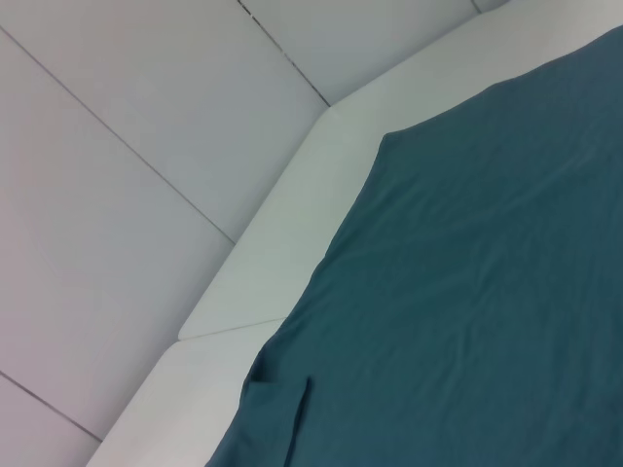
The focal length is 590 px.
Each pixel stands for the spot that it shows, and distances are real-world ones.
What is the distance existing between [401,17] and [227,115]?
35.5cm

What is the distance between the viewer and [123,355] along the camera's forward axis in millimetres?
926

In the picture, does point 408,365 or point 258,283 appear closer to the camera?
point 408,365

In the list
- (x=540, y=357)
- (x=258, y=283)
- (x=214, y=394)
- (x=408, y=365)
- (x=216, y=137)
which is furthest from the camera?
(x=216, y=137)

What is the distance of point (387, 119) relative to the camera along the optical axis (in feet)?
3.013

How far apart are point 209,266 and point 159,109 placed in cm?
28.4

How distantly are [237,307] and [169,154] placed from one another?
34.1 cm

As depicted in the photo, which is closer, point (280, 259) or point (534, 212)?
point (534, 212)

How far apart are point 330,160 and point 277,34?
33.6 cm

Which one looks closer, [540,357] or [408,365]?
[540,357]

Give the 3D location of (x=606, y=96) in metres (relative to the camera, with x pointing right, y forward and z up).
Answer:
(0.258, 0.531, 0.124)

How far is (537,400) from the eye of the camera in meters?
0.358

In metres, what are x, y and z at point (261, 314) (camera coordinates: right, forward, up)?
(-0.071, 0.750, -0.100)

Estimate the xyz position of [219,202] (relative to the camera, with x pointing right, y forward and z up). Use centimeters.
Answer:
(-17.7, 106.8, 6.0)

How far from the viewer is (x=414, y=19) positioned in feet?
3.301

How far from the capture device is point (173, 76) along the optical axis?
1.044 metres

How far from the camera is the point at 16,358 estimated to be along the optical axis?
0.836m

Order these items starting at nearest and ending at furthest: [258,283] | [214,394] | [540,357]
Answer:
[540,357]
[214,394]
[258,283]

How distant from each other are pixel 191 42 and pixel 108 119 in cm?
22.2

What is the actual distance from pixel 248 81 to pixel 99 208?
38.7 centimetres

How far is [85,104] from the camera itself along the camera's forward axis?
946 millimetres

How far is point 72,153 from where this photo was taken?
0.924m

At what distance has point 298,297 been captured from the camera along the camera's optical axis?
70.9 cm
